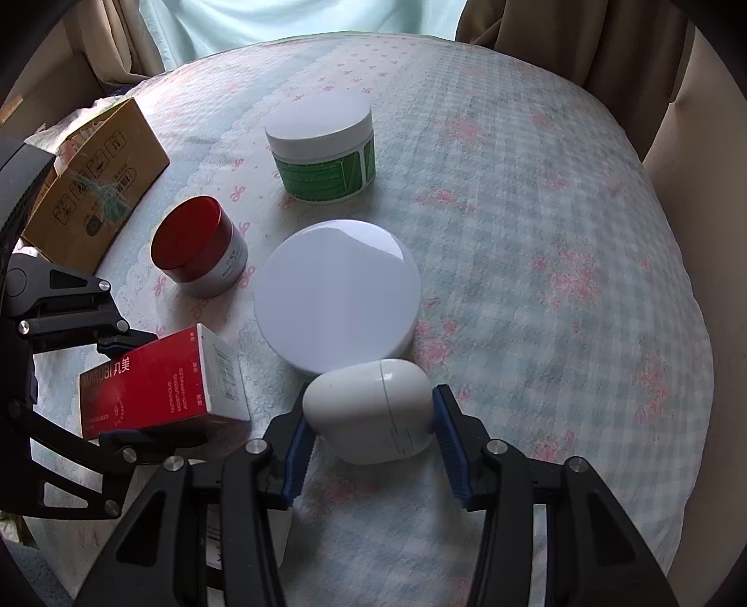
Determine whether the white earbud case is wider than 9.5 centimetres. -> nope
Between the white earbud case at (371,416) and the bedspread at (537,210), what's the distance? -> roughly 17.5 centimetres
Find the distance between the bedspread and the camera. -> roughly 16.6 centimetres
